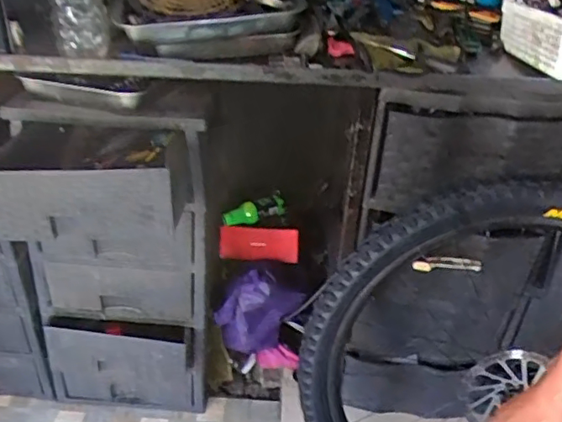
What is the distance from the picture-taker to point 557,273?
1064mm

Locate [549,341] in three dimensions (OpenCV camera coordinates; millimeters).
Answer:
(541, 263, 1181)

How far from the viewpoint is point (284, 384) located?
139.5 centimetres

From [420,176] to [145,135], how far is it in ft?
1.661

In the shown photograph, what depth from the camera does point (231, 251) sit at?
1.415 metres

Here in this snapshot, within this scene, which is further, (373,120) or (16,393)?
(16,393)

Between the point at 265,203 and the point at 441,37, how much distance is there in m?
0.622

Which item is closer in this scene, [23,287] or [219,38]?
[219,38]

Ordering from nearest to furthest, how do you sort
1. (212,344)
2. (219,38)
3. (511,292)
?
(219,38), (511,292), (212,344)

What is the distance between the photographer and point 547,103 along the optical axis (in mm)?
900

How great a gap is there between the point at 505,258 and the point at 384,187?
0.244m

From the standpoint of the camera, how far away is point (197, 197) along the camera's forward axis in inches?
41.59

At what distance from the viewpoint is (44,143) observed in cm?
102.4

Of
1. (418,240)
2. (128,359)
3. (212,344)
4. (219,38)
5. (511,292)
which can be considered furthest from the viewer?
(212,344)

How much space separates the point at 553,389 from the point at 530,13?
62.0cm

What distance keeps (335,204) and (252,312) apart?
40.0 cm

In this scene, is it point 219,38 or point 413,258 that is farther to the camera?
point 413,258

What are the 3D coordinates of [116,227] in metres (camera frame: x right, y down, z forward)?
(-0.265, 0.026, 0.909)

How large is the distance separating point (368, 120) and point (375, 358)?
22.45 inches

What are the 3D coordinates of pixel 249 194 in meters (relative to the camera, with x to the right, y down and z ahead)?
(-0.089, -0.047, 1.629)

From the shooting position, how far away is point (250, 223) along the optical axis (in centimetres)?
145.0

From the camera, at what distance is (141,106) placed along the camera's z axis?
40.07 inches

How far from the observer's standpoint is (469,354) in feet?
4.036
